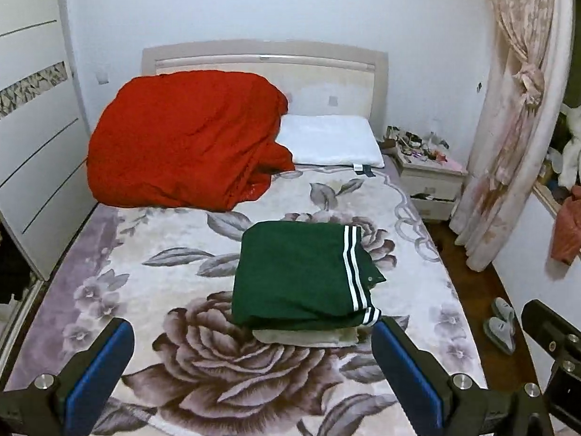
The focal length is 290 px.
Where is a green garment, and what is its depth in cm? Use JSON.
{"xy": [296, 278], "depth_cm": 62.1}
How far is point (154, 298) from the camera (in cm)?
76.3
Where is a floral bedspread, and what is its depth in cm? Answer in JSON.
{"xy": [230, 387], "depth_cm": 58.4}
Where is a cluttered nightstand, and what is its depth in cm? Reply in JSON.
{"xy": [431, 179], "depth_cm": 134.0}
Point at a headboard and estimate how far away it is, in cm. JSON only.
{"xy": [265, 56], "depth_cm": 123.8}
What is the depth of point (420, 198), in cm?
145.0
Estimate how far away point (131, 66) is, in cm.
133.3
